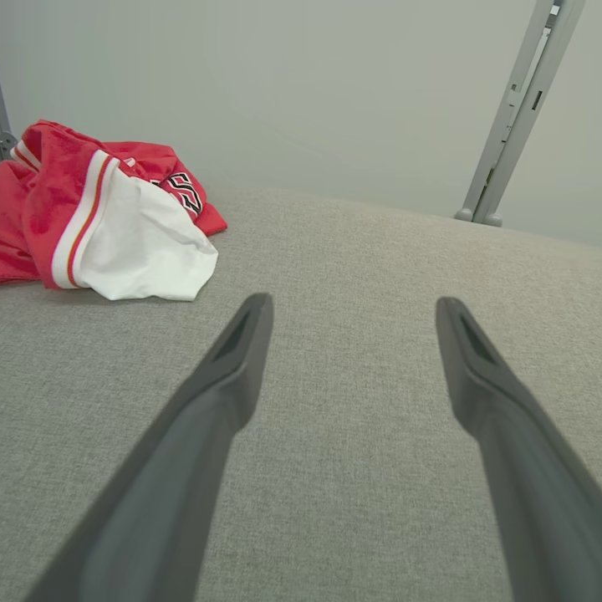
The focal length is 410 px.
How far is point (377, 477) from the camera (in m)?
0.229
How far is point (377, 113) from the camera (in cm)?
79.6
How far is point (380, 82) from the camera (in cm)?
76.4
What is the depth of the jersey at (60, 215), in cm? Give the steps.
True size ≈ 11.9 cm
Edge pixels: (59, 124), (61, 288)
Size in the image = sqrt((61 - 59)^2 + (288 - 124)^2) = 164 px
Depth = focal length * true size / size in the image = 410 * 11.9 / 164 = 29.8 cm
